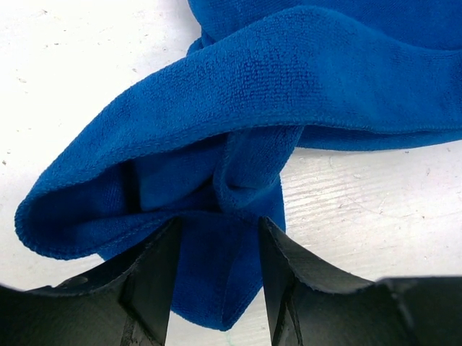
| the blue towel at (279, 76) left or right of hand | Right |
